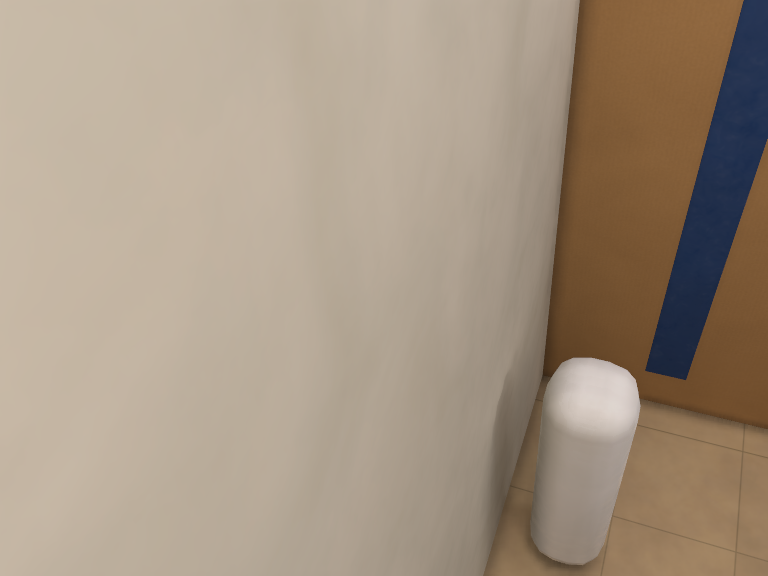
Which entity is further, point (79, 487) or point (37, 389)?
point (79, 487)

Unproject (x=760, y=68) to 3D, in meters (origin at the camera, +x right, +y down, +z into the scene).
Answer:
(0.766, -0.447, 1.473)

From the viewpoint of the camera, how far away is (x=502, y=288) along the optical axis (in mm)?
1341

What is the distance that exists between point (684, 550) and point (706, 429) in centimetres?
41.7

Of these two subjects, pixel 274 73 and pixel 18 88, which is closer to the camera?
pixel 18 88

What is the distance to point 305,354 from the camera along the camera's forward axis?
558 mm

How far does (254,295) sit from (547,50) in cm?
98.9

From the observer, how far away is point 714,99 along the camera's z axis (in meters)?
1.556

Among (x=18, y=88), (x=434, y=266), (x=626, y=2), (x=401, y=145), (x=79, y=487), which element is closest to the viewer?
(x=18, y=88)

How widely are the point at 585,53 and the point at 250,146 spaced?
1349 mm

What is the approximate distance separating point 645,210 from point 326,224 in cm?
146.4

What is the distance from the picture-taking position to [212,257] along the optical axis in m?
0.409

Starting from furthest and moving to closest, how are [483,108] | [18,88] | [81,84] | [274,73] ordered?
[483,108] > [274,73] > [81,84] > [18,88]

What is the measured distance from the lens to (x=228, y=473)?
480 mm

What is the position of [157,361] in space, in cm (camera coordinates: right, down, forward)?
(-11.9, 3.9, 38.0)

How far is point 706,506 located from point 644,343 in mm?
492

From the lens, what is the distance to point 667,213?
5.920 feet

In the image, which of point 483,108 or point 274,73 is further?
point 483,108

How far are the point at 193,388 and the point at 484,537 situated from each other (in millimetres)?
1591

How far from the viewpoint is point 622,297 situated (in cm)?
206.0

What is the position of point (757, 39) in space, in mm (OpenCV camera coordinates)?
(741, -493, 1435)

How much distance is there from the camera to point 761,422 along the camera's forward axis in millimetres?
2212

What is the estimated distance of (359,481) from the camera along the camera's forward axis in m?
0.755
